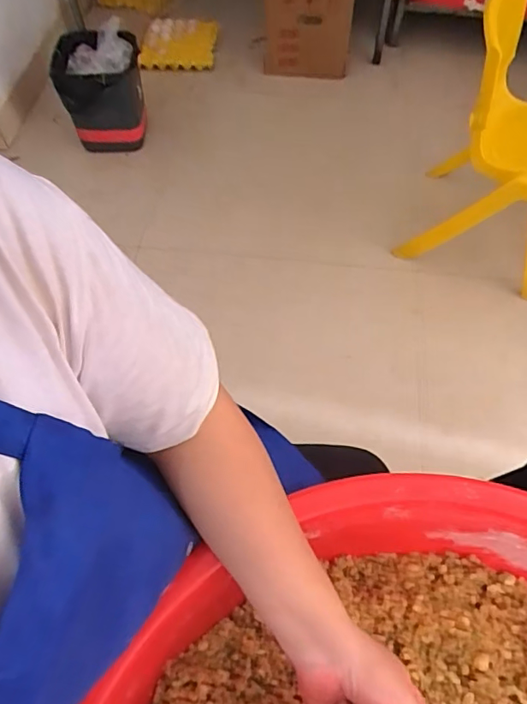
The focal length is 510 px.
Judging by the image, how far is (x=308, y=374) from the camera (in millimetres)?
1292

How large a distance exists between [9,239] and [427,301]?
1.243 meters

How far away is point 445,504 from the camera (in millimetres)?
482

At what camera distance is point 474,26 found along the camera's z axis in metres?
1.723

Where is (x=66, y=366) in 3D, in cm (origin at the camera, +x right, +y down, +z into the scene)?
(-11.1, 0.8, 28.6)

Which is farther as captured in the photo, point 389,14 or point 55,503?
point 389,14

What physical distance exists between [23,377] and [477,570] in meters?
0.471

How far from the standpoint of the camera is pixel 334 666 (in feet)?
1.278

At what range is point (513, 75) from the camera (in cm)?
182.4

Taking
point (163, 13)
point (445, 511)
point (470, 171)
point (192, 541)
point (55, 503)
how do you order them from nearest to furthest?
point (55, 503) < point (192, 541) < point (445, 511) < point (470, 171) < point (163, 13)

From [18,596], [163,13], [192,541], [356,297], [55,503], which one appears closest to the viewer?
[18,596]

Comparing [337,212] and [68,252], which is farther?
[337,212]

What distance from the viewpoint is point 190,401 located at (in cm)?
39.8

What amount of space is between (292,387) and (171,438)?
0.883 meters

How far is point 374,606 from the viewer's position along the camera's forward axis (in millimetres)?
502

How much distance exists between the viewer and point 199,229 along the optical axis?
1538 millimetres

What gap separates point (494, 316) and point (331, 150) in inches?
29.63

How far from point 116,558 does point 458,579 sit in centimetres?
36.6

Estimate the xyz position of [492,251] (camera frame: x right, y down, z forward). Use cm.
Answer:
(58.0, -25.5, 128.8)

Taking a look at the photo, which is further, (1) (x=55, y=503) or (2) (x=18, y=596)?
(1) (x=55, y=503)

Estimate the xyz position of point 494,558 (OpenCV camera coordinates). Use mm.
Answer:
(234, 209, 516)

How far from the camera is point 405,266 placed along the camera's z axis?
1382 mm

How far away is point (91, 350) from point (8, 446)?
0.071 m
